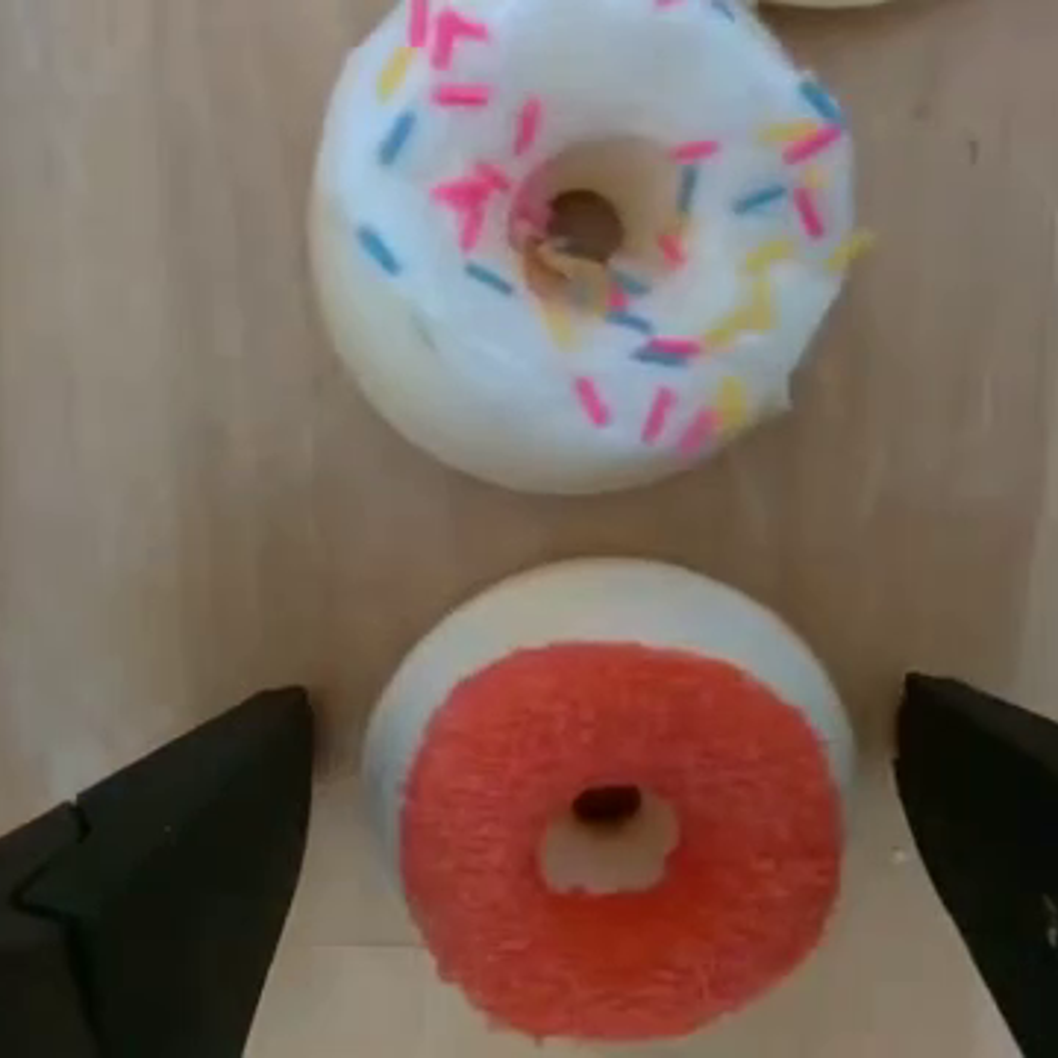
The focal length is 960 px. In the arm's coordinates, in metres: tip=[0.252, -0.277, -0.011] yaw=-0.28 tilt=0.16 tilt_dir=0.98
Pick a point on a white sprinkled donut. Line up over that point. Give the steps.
White sprinkled donut: at (583, 233)
Going straight down, the gripper lands at: (595, 705)
Offset right in the image ≈ -0.003 m
Offset up in the image ≈ 0.051 m
Image right, in the arm's axes = (cos(yaw), sin(yaw)) = (cos(-0.28), sin(-0.28)) = (0.961, -0.276)
Image up, in the arm's axes = (-sin(yaw), cos(yaw)) = (0.276, 0.961)
Move = offset right · image right + offset up · image up = -0.003 · (0.961, -0.276) + 0.051 · (0.276, 0.961) = (0.011, 0.050) m
Goal = tip + move = (0.252, -0.277) + (0.011, 0.050) = (0.263, -0.227) m
Length of the move = √(0.011² + 0.050²) = 0.051 m
Already lined up (within 0.02 m)? 0.051 ≥ 0.02, so no
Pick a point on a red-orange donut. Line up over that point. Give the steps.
Red-orange donut: at (621, 815)
Going straight down, the gripper lands at: (595, 705)
Offset right in the image ≈ 0.001 m
Offset up in the image ≈ -0.006 m
Image right, in the arm's axes = (cos(yaw), sin(yaw)) = (cos(-0.28), sin(-0.28)) = (0.961, -0.276)
Image up, in the arm's axes = (-sin(yaw), cos(yaw)) = (0.276, 0.961)
Move = offset right · image right + offset up · image up = 0.001 · (0.961, -0.276) + (-0.006) · (0.276, 0.961) = (-0.001, -0.006) m
Goal = tip + move = (0.252, -0.277) + (-0.001, -0.006) = (0.251, -0.283) m
Length of the move = √((-0.001)² + (-0.006)²) = 0.006 m
Already lined up (within 0.02 m)? 0.006 < 0.02, so yes
